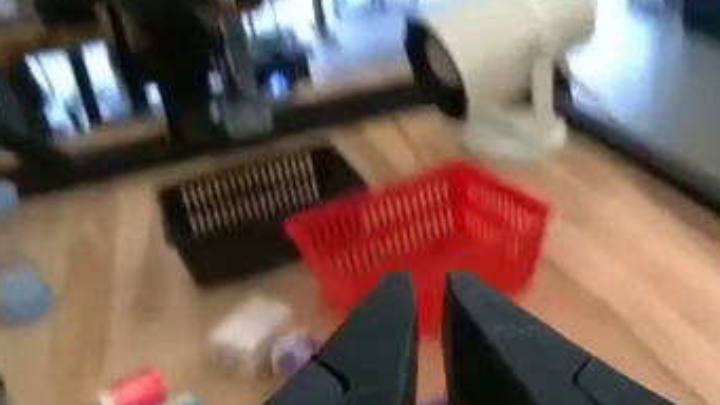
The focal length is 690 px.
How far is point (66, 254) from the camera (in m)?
0.597
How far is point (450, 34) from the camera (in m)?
0.588
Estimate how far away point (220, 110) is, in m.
0.756
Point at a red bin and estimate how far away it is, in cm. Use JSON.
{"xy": [442, 224], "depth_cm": 53.2}
